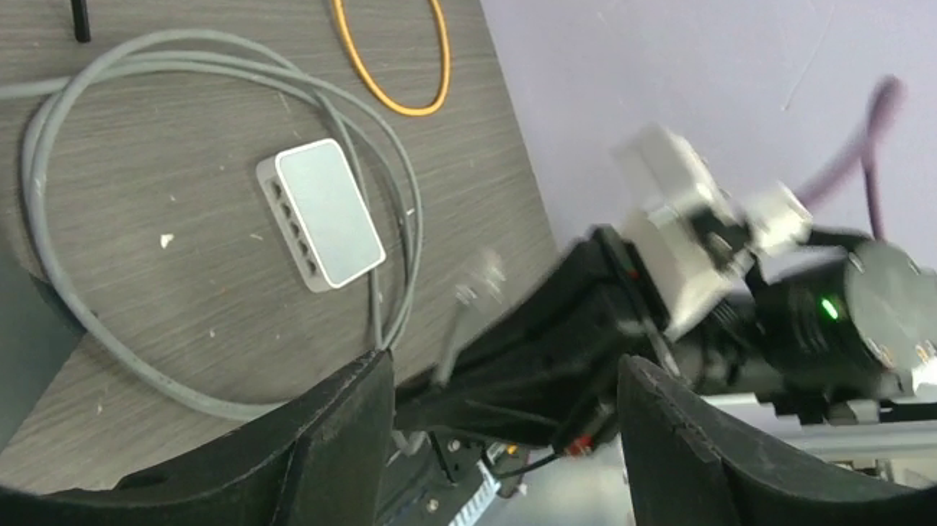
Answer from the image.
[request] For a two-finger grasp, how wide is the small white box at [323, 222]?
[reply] 6.8cm.
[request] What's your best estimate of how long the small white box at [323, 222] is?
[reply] 10.4cm.
